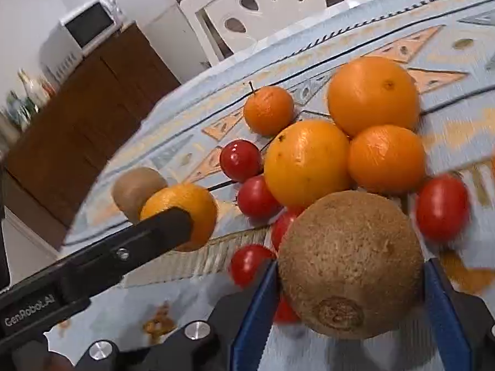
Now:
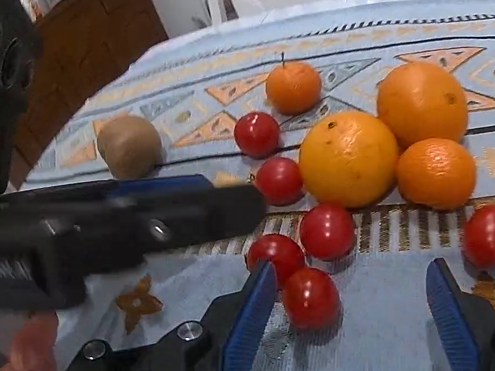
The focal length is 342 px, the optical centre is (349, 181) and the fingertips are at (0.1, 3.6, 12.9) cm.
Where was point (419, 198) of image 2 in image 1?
[368, 187]
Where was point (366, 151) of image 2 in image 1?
[311, 155]
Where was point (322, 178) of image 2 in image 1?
[280, 187]
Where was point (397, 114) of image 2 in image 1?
[344, 113]
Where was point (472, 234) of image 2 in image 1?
[421, 212]
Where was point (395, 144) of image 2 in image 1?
[345, 142]
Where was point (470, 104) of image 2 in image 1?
[430, 83]
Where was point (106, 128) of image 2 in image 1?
[116, 184]
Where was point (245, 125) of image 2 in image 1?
[227, 155]
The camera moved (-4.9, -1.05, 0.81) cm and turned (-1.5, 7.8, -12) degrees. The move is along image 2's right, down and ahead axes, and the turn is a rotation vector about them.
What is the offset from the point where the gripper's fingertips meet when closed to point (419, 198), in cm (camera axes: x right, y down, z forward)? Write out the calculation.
Same point in image 1: (368, 187)
Lens distortion: small
Without the rotation = (368, 187) rotated by (1.5, -7.8, 12) degrees = (321, 177)
Disparity in x = 321 - 419 = -98 px
Pixels from centre = 321 - 349 = -28 px
Depth = (focal length · move right - pixels from centre · move ahead) / disparity = (342 · (-4.9) - (-28) · 0.81) / (-98) = (-1675.8 - (-22.68)) / (-98) = -1653.12 / (-98) = 16.9 cm
Right of the camera = (x - centre x) · depth / focal length = (419 - 349) · 16.9 / 342 = 3.5 cm
Down from the camera = (y - centre y) · depth / focal length = (198 - 181) · 16.9 / 342 = 0.8 cm
Offset = (right, down, depth) - fingertips = (3.5, 0.8, 16.9) - (0.1, 3.6, 12.9) = (3.4, -2.8, 4.0) cm
Between the fingers? no
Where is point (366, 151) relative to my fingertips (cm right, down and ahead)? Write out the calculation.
Same point in image 1: (311, 155)
Lens distortion: small
Without the rotation = (311, 155) rotated by (1.5, -7.8, 12) degrees = (270, 133)
Disparity in x = 270 - 366 = -96 px
Pixels from centre = 270 - 349 = -79 px
Depth = (focal length · move right - pixels from centre · move ahead) / disparity = (342 · (-4.9) - (-79) · 0.81) / (-96) = (-1675.8 - (-63.99)) / (-96) = -1611.81 / (-96) = 16.8 cm
Right of the camera = (x - centre x) · depth / focal length = (366 - 349) · 16.8 / 342 = 0.8 cm
Down from the camera = (y - centre y) · depth / focal length = (151 - 181) · 16.8 / 342 = -1.5 cm
Offset = (right, down, depth) - fingertips = (0.8, -1.5, 16.8) - (0.1, 3.6, 12.9) = (0.7, -5.1, 3.9) cm
Between the fingers? no
